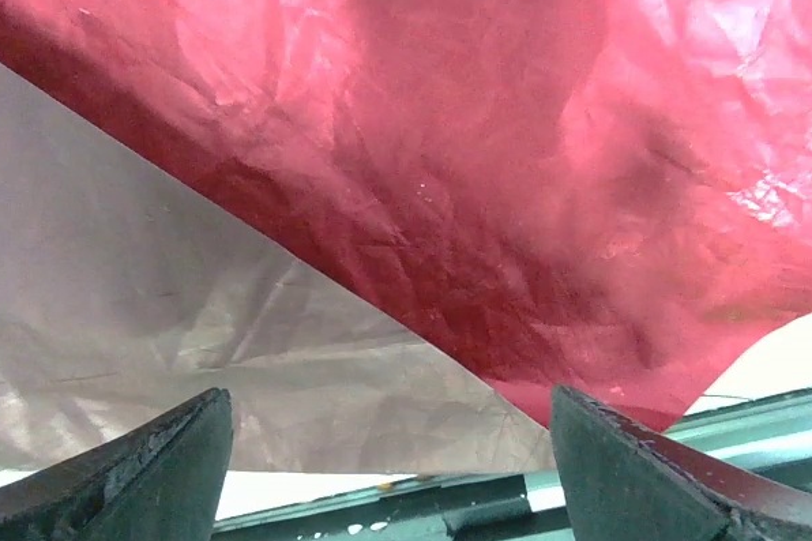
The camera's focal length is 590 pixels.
- Tell me whether the dark red wrapping paper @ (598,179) sits left of the fingers. Reply YES or NO.
- NO
- How far forward of the tool tip is the dark red wrapping paper, along the tool axis? In m, please. Roughly is fine.
- ~0.06 meters
